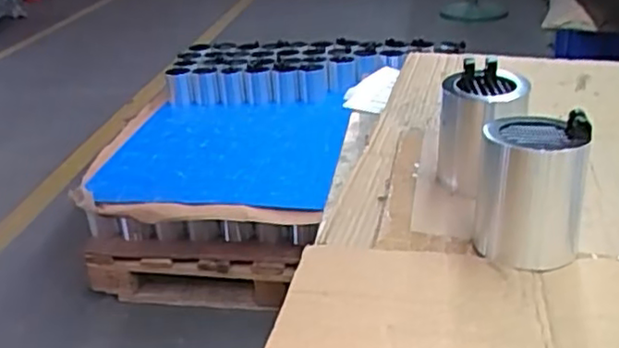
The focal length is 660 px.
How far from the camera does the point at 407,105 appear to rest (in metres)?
0.95

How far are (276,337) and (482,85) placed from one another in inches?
13.88

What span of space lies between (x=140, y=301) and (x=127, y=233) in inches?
7.32

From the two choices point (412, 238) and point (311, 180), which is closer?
point (412, 238)

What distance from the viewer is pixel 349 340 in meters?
0.49

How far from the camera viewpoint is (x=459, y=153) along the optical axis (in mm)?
694

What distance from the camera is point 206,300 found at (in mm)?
1751

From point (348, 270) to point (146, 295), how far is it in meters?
1.32

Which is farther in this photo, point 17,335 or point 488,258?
point 17,335

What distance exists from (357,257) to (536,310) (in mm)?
159

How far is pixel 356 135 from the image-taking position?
0.90 m

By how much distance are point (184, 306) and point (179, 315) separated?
0.04 metres

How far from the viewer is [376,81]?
3.418 feet

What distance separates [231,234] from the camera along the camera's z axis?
169.8cm

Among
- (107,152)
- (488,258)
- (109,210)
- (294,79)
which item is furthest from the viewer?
(294,79)

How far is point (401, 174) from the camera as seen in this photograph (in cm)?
74.5

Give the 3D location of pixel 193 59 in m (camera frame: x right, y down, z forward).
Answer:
(-0.411, -0.404, 2.342)

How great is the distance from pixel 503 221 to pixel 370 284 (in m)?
0.13

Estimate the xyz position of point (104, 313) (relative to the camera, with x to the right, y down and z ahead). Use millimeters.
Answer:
(-544, 370, 1758)

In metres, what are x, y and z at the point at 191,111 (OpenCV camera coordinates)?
(-0.419, -0.222, 2.353)

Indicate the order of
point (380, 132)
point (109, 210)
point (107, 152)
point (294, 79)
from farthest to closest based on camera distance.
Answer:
point (294, 79) → point (107, 152) → point (109, 210) → point (380, 132)

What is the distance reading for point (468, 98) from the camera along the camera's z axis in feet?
2.17
